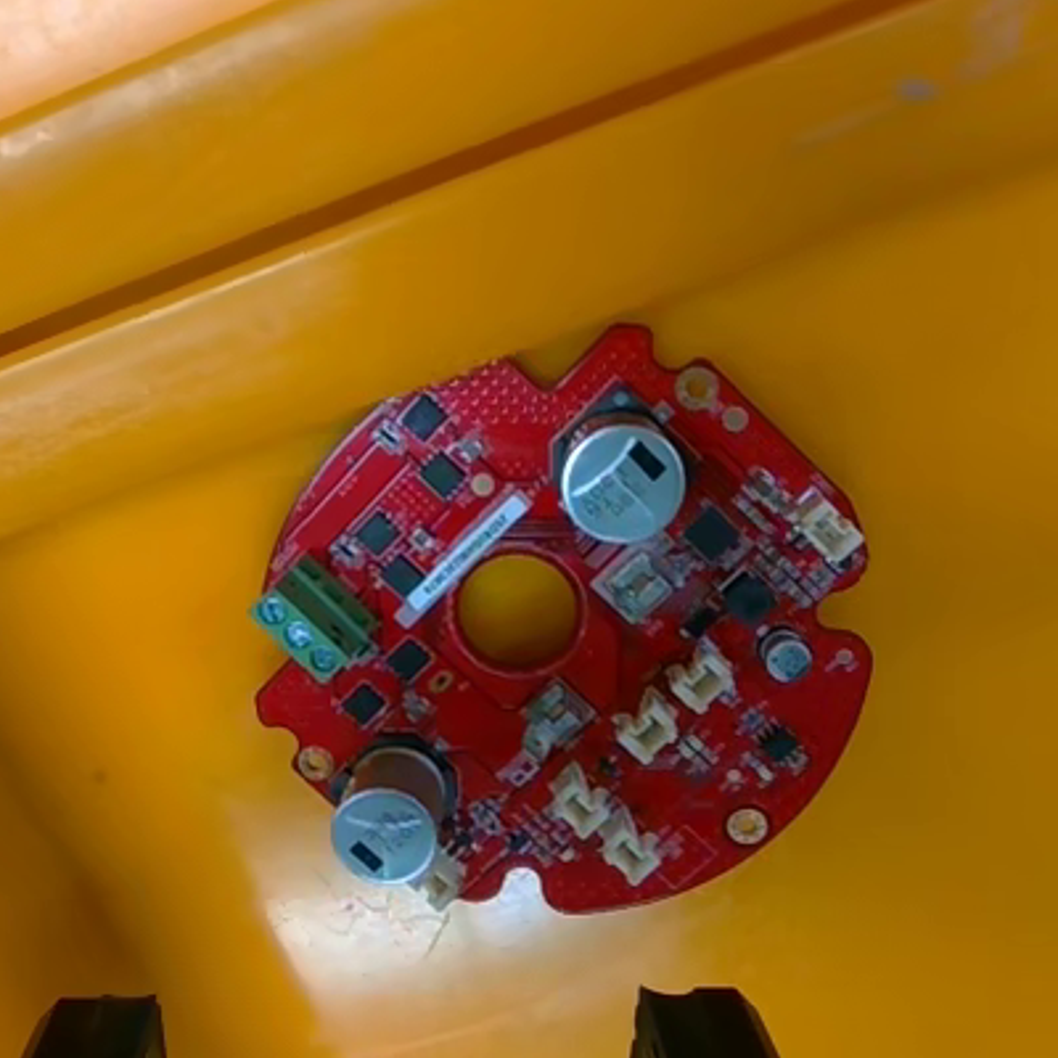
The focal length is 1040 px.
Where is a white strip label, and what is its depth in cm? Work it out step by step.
Location: (477, 540)
Edges: (397, 619), (523, 493)
Size in pixels = sqrt((523 - 397)^2 + (619 - 493)^2) = 178 px
Actual size: about 2.8 cm
Distance from the camera = focal length * actual size / size in pixels = 1040 * 2.8 / 178 = 16.4 cm
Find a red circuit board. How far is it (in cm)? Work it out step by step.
Location: (503, 440)
Edges: (358, 426), (776, 831)
Size in pixels = sqrt((776 - 358)^2 + (831 - 426)^2) = 582 px
Actual size: about 9.1 cm
Distance from the camera = focal length * actual size / size in pixels = 1040 * 9.1 / 582 = 16.3 cm
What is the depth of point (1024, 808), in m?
0.179
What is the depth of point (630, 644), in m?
0.158
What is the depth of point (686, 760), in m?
0.161
